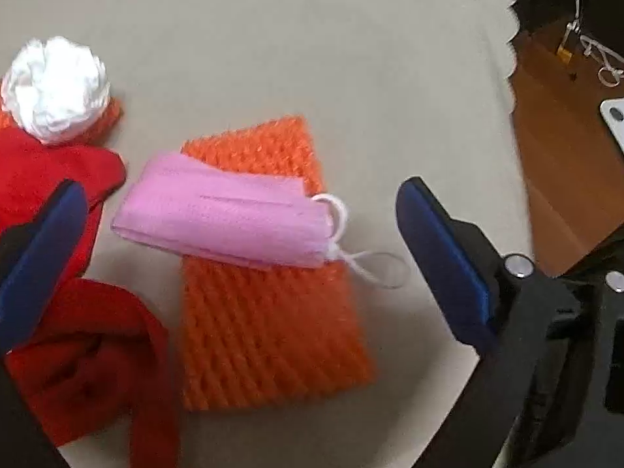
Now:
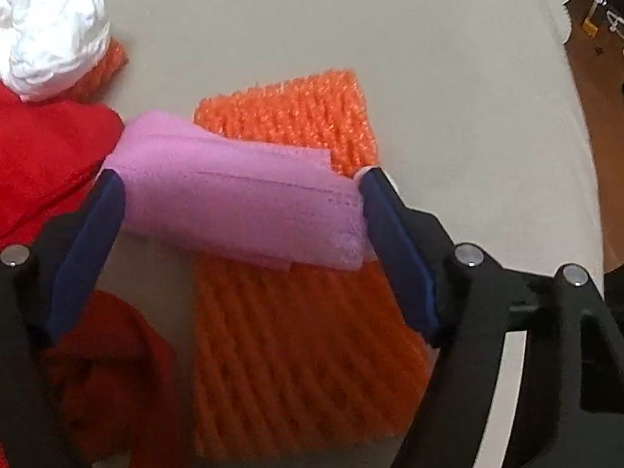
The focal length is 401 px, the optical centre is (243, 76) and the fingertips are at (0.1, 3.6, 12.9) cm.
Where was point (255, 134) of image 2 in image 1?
[227, 166]
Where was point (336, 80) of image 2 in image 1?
[289, 124]
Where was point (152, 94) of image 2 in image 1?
[144, 139]
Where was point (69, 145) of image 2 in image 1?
[82, 179]
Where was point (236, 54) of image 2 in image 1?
[213, 105]
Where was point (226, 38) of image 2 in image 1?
[205, 93]
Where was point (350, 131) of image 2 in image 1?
[299, 161]
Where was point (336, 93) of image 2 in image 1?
[289, 133]
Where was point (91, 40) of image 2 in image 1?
[97, 97]
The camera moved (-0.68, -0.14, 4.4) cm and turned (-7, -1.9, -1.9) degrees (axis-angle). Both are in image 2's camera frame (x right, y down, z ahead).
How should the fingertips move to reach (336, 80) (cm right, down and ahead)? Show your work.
Same point in image 1: (289, 124)
Lens distortion: small
With the camera's turn undone = (289, 124) rotated by (7, 1.9, 1.9) degrees = (301, 77)
Disparity in x = 301 - 336 = -35 px
Pixels from centre = 301 - 243 = 58 px
Depth = (focal length · move right - pixels from centre · move ahead) / disparity = (401 · (-0.68) - 58 · 4.4) / (-35) = (-272.68 - 255.2) / (-35) = -527.88 / (-35) = 15.1 cm
Right of the camera = (x - centre x) · depth / focal length = (336 - 243) · 15.1 / 401 = 3.5 cm
Down from the camera = (y - centre y) · depth / focal length = (80 - 76) · 15.1 / 401 = 0.2 cm
Offset = (right, down, depth) - fingertips = (3.5, 0.2, 15.1) - (0.1, 3.6, 12.9) = (3.4, -3.4, 2.2) cm
Would the fingertips close on that exact spot? no
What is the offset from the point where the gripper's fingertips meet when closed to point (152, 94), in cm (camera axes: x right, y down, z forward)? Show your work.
Same point in image 1: (144, 139)
Lens distortion: small
With the camera's turn undone = (144, 139) rotated by (7, 1.9, 1.9) degrees = (158, 86)
Disparity in y = 86 - 94 = -8 px, too small to triangulate
Depth by eye ≈ 17.8 cm
Right of the camera = (x - centre x) · depth / focal length = (152 - 243) · 17.8 / 401 = -4.0 cm
Down from the camera = (y - centre y) · depth / focal length = (94 - 76) · 17.8 / 401 = 0.8 cm
Offset = (right, down, depth) - fingertips = (-4.0, 0.8, 17.8) - (0.1, 3.6, 12.9) = (-4.1, -2.8, 4.9) cm
Would the fingertips close on that exact spot? no
